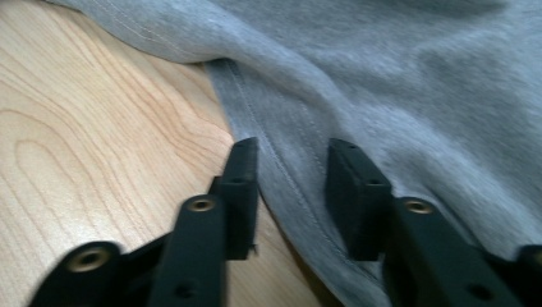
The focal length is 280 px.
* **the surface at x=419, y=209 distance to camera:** 2.8 inches
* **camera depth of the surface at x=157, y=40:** 5.1 inches
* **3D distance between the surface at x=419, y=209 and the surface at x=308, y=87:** 2.5 inches
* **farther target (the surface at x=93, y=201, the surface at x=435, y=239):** The surface at x=93, y=201
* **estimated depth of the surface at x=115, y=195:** 4.3 inches
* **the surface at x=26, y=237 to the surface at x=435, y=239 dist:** 5.3 inches
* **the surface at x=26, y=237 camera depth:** 4.0 inches
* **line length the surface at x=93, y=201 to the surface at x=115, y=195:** 0.3 inches
